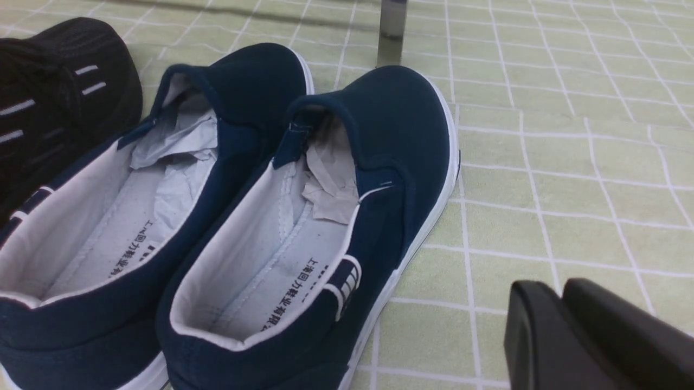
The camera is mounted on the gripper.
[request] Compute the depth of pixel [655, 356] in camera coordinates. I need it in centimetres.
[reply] About 8.3 centimetres
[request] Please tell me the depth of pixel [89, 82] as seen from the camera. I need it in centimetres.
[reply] About 29.6 centimetres
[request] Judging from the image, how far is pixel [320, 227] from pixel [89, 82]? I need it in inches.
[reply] About 6.6 inches
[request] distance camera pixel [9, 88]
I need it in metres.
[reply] About 0.245 metres
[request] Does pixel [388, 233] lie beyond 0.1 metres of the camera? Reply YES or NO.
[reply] YES
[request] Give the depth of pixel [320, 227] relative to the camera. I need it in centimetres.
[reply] About 25.9 centimetres
